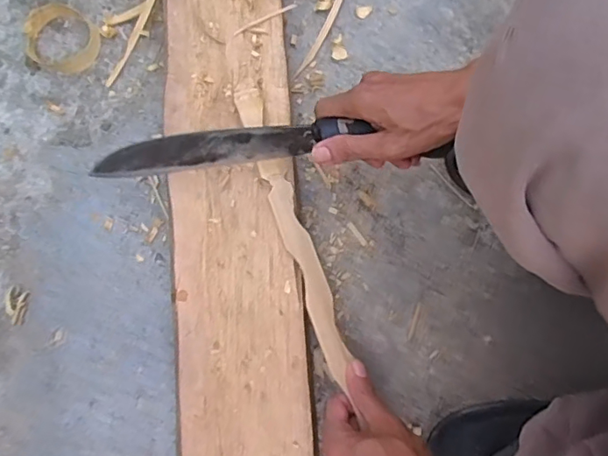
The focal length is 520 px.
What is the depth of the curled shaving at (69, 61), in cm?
56.1
